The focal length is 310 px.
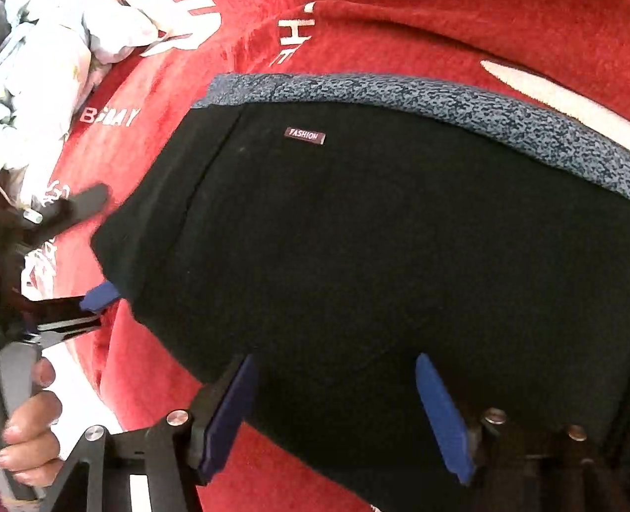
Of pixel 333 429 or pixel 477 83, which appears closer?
pixel 333 429

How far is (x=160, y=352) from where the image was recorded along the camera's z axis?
217 mm

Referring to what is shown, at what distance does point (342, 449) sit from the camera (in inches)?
4.57

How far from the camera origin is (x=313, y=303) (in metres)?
0.138

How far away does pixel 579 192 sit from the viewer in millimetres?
104

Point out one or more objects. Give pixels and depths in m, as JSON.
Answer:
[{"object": "black pants", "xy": [391, 258], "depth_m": 0.128}, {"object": "speckled grey waistband", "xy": [515, 124], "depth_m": 0.114}]

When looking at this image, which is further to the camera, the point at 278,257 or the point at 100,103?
the point at 100,103

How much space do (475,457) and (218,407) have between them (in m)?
0.074

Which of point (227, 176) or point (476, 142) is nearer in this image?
point (476, 142)

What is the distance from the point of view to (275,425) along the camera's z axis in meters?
0.125

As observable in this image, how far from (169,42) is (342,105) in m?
0.404

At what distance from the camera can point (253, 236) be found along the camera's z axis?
159 millimetres

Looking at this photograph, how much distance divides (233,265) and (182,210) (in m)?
0.057

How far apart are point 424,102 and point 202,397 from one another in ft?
0.527

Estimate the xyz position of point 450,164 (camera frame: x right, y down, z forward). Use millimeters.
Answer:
(62, -44, 129)

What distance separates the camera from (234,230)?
16.5cm

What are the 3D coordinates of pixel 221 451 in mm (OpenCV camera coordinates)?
(-28, 55, 72)

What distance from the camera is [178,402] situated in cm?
19.8
